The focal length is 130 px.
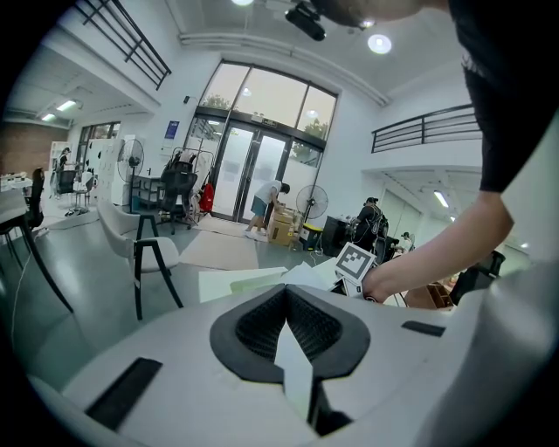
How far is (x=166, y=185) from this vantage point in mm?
1526

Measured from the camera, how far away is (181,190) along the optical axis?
5.545ft

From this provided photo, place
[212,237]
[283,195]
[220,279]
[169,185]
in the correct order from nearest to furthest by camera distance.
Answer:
[220,279], [169,185], [212,237], [283,195]

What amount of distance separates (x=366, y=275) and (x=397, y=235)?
599.9 centimetres

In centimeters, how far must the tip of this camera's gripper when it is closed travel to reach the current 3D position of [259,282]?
23.9

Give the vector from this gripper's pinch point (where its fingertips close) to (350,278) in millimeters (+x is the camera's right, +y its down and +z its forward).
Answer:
(120, 57, 114)

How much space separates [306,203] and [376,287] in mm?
3021

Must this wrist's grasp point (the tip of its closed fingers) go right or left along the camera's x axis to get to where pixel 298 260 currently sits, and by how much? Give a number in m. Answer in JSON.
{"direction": "right", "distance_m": 0.256}

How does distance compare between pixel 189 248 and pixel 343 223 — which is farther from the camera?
pixel 343 223

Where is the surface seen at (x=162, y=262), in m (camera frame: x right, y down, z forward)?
(-0.688, 0.235, 0.582)

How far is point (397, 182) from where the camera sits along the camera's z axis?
139.19 inches

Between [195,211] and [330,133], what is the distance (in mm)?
3833

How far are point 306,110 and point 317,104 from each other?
0.450 m

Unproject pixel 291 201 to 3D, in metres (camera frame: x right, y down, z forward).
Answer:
(0.209, -0.520, 3.362)

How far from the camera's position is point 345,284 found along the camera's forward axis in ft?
0.741

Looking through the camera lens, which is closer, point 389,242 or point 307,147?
point 307,147

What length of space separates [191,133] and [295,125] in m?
2.602

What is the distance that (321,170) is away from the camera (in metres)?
3.138

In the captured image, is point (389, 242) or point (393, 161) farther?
point (389, 242)

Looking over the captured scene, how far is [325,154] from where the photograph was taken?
3.072 meters

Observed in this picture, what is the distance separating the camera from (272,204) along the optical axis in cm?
326.0

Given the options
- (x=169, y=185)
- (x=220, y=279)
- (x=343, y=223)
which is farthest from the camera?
(x=343, y=223)

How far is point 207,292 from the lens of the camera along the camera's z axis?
204 mm

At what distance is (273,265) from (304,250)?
1083 mm

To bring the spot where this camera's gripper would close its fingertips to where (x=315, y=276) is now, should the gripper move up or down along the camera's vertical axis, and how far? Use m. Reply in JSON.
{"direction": "down", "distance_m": 0.086}

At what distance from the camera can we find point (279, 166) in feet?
10.180

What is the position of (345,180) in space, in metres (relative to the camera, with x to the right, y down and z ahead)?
(1.665, -1.103, 3.260)
